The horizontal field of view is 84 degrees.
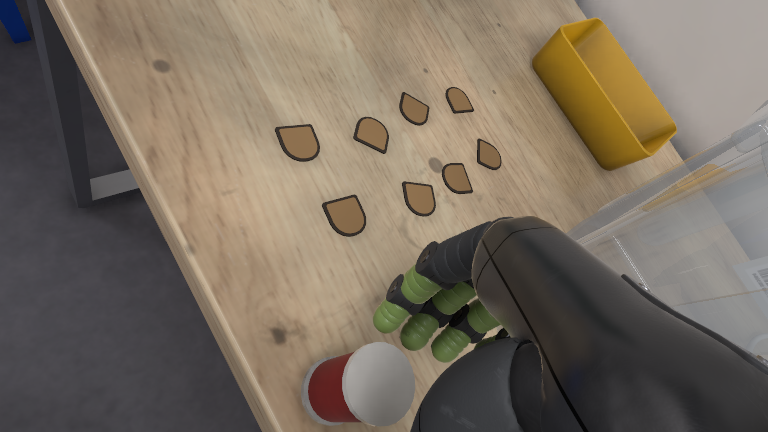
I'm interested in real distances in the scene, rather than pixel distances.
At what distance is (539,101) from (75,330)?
0.94m

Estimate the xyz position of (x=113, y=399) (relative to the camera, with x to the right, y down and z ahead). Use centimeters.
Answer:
(-52.9, 35.9, 83.1)

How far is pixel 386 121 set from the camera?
326 mm

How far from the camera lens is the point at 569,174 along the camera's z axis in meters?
0.42

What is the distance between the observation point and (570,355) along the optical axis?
81 millimetres

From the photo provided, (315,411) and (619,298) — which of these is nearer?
(619,298)

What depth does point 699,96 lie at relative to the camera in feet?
1.82

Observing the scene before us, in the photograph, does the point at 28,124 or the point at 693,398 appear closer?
the point at 693,398

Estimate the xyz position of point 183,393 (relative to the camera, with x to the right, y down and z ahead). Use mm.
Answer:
(-421, 372, 892)

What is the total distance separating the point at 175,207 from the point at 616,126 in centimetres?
40.6

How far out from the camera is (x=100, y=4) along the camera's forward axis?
24.7 cm

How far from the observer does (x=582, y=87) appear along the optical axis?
0.43 metres

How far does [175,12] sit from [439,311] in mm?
246

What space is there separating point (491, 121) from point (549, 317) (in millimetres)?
327

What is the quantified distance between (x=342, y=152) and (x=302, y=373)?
0.14 m

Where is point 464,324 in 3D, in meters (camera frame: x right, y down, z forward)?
(0.038, 0.051, 0.201)

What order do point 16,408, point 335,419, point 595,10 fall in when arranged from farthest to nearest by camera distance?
point 16,408
point 595,10
point 335,419

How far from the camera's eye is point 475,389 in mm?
94

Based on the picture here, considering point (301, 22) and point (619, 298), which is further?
point (301, 22)

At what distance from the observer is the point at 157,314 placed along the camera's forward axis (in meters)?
0.92

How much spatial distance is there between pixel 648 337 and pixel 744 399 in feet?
0.05

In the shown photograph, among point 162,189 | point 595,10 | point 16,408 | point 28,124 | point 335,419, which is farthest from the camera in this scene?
point 28,124

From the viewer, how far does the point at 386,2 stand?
385 millimetres
